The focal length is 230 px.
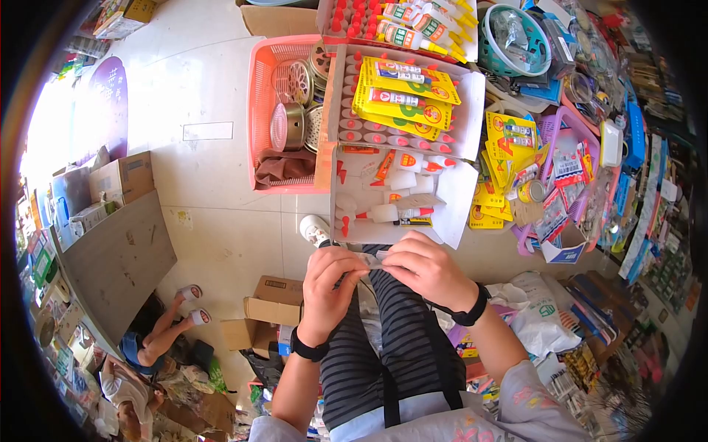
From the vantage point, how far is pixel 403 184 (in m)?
0.477

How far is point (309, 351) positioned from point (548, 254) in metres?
0.646

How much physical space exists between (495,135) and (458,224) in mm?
204

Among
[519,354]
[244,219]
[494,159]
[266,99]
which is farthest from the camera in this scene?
[244,219]

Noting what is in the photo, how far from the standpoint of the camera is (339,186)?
49.6 centimetres

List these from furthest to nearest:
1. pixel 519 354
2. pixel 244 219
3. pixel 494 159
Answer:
pixel 244 219
pixel 494 159
pixel 519 354

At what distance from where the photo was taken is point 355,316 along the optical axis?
633 mm

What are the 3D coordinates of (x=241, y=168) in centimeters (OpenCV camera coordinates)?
(-53.0, -25.1, 87.0)

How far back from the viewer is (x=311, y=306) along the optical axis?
0.839 ft

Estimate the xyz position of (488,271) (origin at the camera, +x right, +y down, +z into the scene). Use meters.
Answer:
(0.836, 0.307, 1.319)

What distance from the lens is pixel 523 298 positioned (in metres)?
1.120

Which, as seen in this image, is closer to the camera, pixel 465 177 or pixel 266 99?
pixel 465 177

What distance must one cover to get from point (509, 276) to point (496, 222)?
4.084 ft

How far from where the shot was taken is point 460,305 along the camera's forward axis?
0.854ft

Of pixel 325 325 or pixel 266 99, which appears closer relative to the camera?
pixel 325 325

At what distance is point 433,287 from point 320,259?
13.7 cm

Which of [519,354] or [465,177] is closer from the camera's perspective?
[519,354]

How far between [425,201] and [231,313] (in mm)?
1404

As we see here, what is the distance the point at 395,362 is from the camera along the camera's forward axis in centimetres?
46.6

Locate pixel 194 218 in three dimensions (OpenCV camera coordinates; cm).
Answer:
(-85.8, -3.8, 92.9)

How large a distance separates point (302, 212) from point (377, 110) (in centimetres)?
74.3

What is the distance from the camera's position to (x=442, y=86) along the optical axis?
31.6 cm

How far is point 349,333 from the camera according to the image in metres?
0.562
